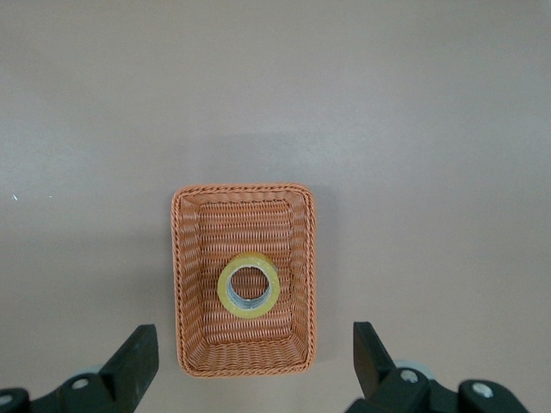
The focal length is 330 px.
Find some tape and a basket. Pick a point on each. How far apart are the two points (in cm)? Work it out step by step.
Tape: at (225, 288), depth ≈ 58.7 cm
Basket: at (244, 371), depth ≈ 58.7 cm
Offset across the image ≈ 15.0 cm
Depth offset = 58.7 - 58.7 = 0.0 cm
Distance = sqrt(offset across the image^2 + depth offset^2) = sqrt(15.0^2 + 0.0^2) = 15.0 cm
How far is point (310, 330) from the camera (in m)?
0.59
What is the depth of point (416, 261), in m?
0.65
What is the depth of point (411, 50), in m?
0.61
